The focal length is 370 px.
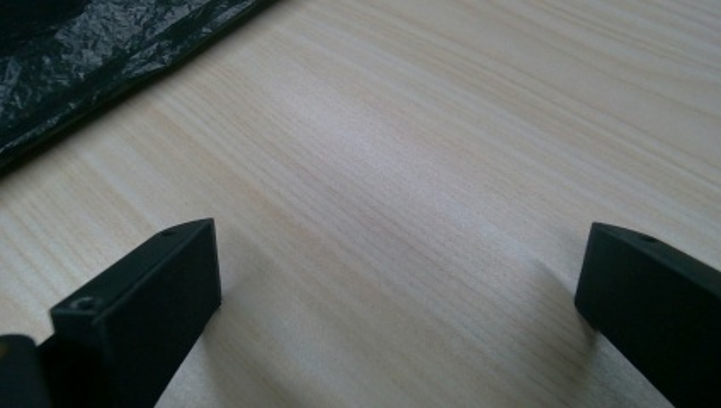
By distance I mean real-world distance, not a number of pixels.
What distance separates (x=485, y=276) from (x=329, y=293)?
44 mm

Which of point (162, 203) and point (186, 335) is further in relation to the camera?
point (162, 203)

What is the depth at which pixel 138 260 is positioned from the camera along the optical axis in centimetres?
6.4

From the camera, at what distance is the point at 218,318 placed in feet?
0.325

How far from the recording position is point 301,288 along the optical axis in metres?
0.103

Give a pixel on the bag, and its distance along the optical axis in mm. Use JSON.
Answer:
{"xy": [94, 58], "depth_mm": 129}

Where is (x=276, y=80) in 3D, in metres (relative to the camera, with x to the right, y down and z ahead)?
(-0.031, -0.045, 0.136)

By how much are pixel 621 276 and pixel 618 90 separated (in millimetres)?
91

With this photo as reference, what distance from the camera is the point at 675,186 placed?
0.116m

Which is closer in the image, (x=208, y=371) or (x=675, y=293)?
(x=675, y=293)

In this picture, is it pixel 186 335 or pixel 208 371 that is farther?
pixel 208 371

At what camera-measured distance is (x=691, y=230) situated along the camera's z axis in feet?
0.359

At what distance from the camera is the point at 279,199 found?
0.376 feet

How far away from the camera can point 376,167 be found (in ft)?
0.393

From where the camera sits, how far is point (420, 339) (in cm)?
9.7

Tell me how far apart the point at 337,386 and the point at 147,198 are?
0.080m

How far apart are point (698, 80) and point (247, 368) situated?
18.0cm

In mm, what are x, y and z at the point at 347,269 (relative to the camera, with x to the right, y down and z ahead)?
(-3, 19, 105)
